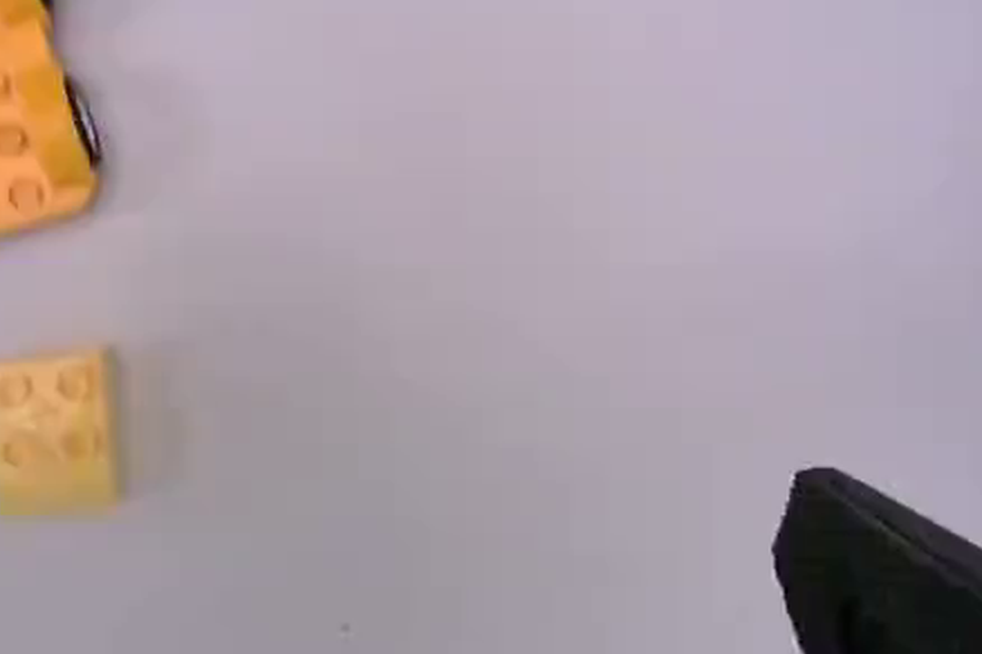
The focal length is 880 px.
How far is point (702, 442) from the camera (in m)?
0.29
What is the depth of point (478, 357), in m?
0.28
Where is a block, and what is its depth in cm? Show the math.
Pixel: (52, 433)
Edge pixels: (46, 357), (58, 511)
Apparent size = sqrt((58 - 46)^2 + (511 - 357)^2) = 154 px
Physical size: about 4.3 cm
Depth = focal length * physical size / apparent size = 880 * 4.3 / 154 = 24.6 cm
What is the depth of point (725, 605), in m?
0.29
